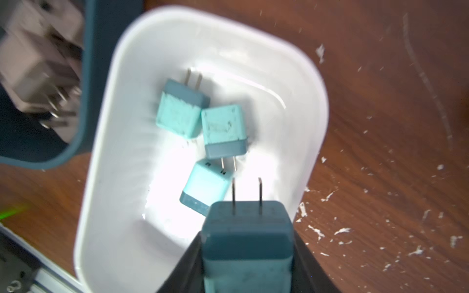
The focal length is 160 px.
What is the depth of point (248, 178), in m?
0.194
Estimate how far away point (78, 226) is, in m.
0.227
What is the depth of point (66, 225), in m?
0.228
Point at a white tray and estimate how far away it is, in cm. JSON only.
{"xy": [137, 228], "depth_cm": 20.6}
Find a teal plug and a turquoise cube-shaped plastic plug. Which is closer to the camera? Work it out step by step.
Teal plug: at (246, 236), depth ≈ 7.1 cm
Turquoise cube-shaped plastic plug: at (207, 185), depth ≈ 16.9 cm
Compare the depths: 7.1 < 16.9
Answer: teal plug
